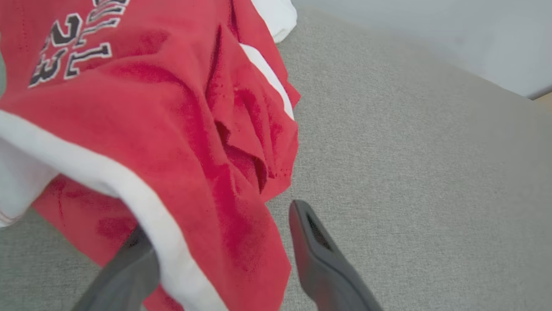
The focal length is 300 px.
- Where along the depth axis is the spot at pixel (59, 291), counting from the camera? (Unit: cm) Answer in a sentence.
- The range from the camera to the spot at pixel (59, 291) is 14.4 centimeters.
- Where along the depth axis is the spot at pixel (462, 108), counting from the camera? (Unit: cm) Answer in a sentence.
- The range from the camera to the spot at pixel (462, 108) is 39.2 centimeters.
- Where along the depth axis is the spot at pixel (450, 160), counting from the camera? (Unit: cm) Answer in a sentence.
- The range from the camera to the spot at pixel (450, 160) is 32.8 centimeters.
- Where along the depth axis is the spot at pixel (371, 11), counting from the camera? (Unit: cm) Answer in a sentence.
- The range from the camera to the spot at pixel (371, 11) is 63.1 centimeters.
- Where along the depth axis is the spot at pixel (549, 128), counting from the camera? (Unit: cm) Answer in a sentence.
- The range from the camera to the spot at pixel (549, 128) is 49.2 centimeters.
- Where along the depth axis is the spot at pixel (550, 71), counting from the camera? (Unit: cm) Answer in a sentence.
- The range from the camera to the spot at pixel (550, 71) is 78.8 centimeters.
